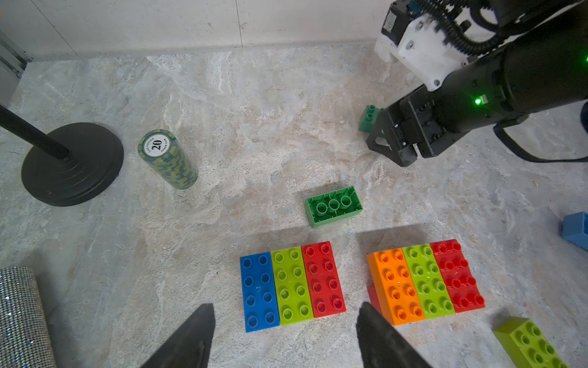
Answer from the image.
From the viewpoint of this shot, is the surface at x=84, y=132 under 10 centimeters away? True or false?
false

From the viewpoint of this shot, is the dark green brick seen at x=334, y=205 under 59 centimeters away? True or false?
true

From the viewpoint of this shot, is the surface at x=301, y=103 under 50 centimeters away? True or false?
true

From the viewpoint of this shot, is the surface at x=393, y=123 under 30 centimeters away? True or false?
true

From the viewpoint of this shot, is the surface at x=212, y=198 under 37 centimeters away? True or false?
true

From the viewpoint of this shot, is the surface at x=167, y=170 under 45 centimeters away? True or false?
true

